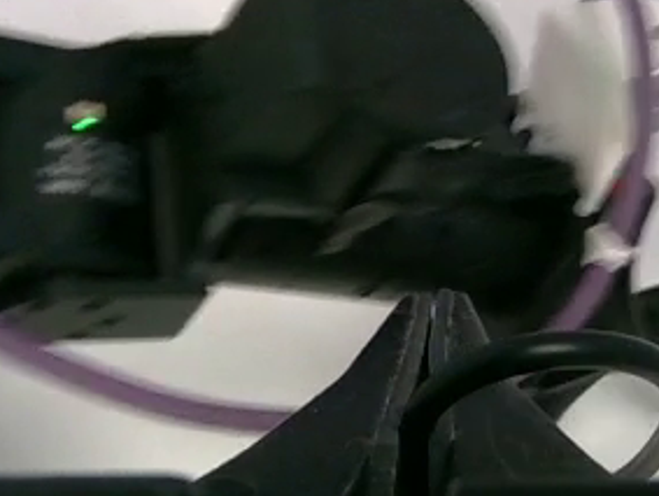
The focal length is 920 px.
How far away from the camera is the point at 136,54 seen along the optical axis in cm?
26.5

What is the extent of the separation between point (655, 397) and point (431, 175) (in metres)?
0.280

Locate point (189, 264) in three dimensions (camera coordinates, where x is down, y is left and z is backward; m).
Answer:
(0.004, 0.036, -0.253)

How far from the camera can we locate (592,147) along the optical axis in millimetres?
255

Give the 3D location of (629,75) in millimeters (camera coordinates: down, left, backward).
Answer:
(-47, -81, -239)

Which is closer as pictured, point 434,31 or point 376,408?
point 376,408

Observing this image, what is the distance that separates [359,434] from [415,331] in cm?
3.6

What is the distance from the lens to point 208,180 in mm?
243

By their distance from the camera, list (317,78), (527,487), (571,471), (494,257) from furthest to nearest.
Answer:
(494,257)
(317,78)
(571,471)
(527,487)

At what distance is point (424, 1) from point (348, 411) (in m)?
0.157

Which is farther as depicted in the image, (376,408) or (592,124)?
(592,124)

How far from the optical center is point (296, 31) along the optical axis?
21.6 cm

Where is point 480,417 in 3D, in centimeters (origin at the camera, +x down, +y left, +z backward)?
(1.7, -1.5, -9.2)

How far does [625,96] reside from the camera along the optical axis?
240 millimetres

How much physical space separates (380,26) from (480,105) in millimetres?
31

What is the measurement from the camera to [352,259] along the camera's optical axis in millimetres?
272

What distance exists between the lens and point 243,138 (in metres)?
0.231

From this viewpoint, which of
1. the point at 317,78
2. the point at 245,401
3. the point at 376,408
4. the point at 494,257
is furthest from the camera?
the point at 245,401

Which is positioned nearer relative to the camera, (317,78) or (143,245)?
(317,78)

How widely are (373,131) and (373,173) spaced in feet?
0.056

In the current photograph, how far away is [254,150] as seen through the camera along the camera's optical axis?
23.2 centimetres

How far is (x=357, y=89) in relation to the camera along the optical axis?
0.703 ft

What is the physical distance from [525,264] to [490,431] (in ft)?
0.675
